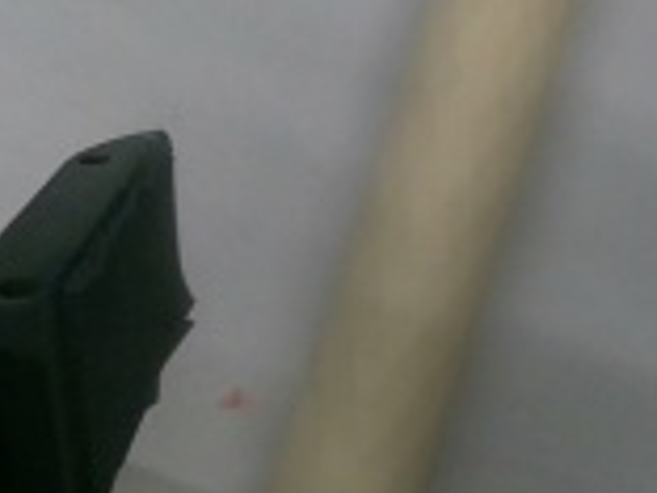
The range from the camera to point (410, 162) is 147 millimeters.
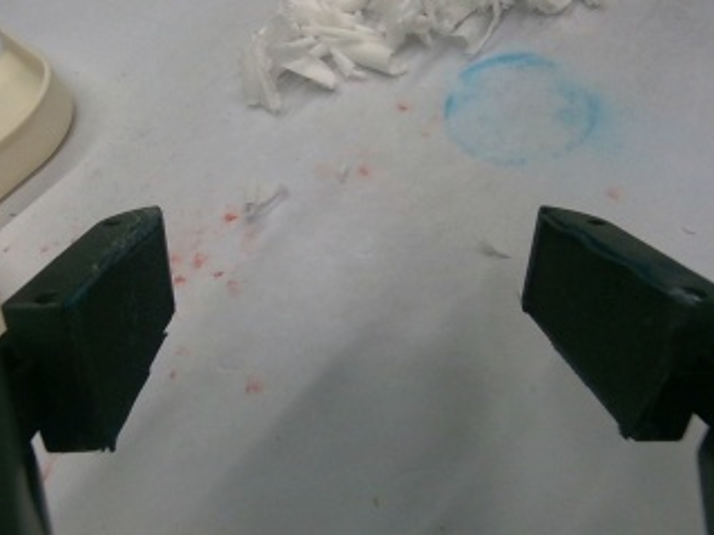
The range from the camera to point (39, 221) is 172 millimeters.
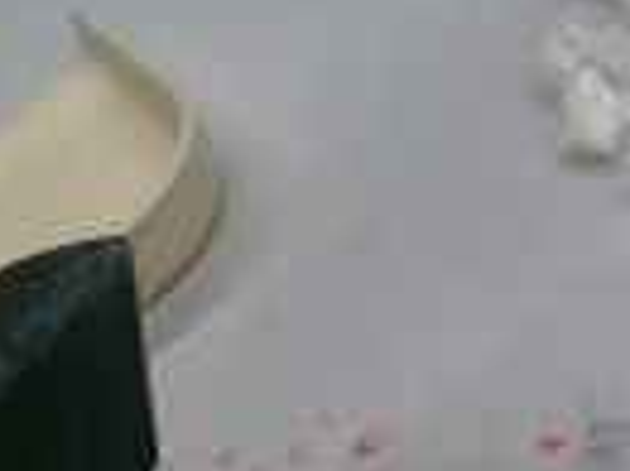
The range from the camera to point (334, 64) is 258 millimeters.
